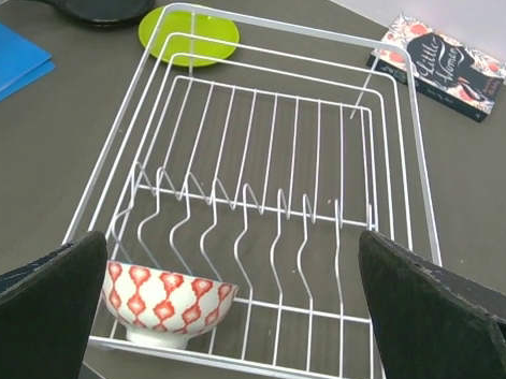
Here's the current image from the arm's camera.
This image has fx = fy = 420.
gripper close to the patterned bowl at (164, 308): should it move right or left to line up?
Left

which direction does the rack at (246, 173) need to be dragged to reach the patterned bowl at (164, 308), right or left?
Left

Does the patterned bowl at (164, 308) have to move farther from or closer to the camera to get to the rack at (246, 173)?
Farther

Direction in the image for moving the patterned bowl at (164, 308) to the rack at (246, 173)? Answer up or down.
Up

